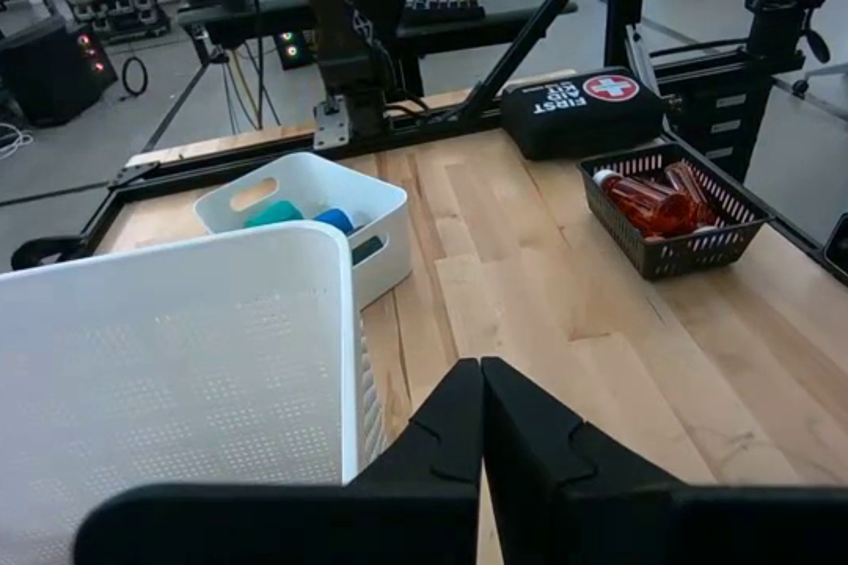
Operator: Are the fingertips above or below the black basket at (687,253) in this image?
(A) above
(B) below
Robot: B
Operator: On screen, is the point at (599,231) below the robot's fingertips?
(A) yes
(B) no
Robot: B
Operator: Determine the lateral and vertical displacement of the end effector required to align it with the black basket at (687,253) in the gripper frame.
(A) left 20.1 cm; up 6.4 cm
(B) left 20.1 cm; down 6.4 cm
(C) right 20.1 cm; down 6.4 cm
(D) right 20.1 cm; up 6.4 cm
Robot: C
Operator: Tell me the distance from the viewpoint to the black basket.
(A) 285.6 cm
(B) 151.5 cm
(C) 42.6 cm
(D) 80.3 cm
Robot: C
